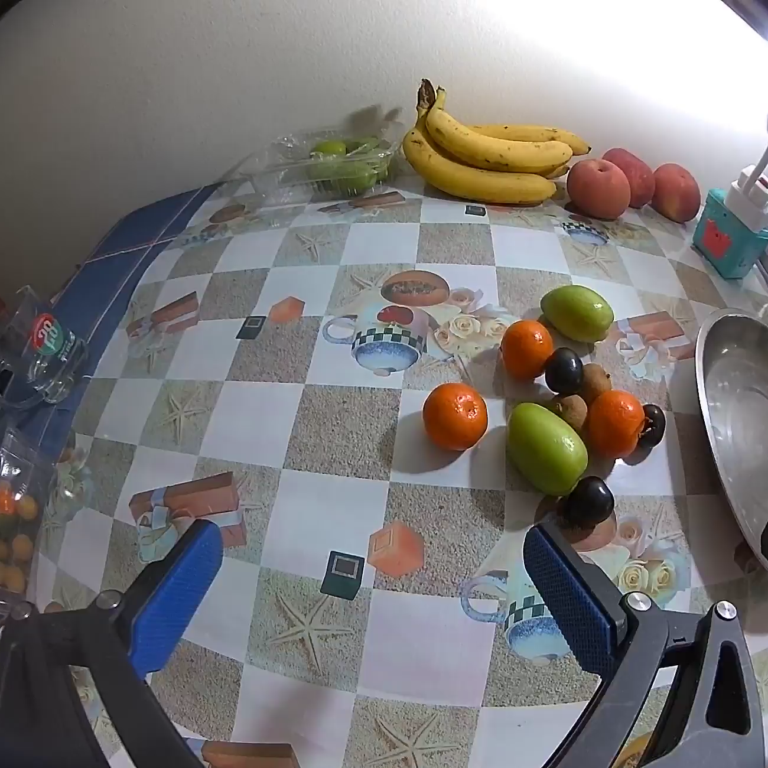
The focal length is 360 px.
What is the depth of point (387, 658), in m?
0.162
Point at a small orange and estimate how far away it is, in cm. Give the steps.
Pixel: (454, 409)
Edges: (454, 383), (454, 449)
Size in pixels = 449 - 383 = 66 px
Real size ~ 3.7 cm
Depth = focal length * real size / size in pixels = 360 * 3.7 / 66 = 20.2 cm
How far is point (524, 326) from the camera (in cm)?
20.8
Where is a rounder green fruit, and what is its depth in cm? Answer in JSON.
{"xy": [542, 443], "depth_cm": 17.3}
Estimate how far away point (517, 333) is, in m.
0.207
